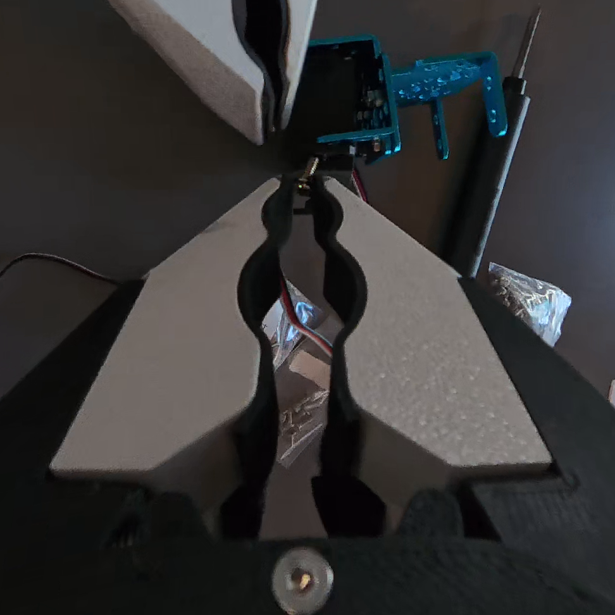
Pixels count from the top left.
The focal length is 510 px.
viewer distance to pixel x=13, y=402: 3.0 inches.
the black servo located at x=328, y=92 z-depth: 5.9 inches.
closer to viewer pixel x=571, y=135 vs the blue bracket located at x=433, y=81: The blue bracket located at x=433, y=81.
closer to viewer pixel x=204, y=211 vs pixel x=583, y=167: Pixel x=204, y=211.
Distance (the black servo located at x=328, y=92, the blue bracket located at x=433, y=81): 1.4 inches.
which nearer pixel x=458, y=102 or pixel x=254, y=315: Pixel x=254, y=315.
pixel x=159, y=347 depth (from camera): 3.3 inches.
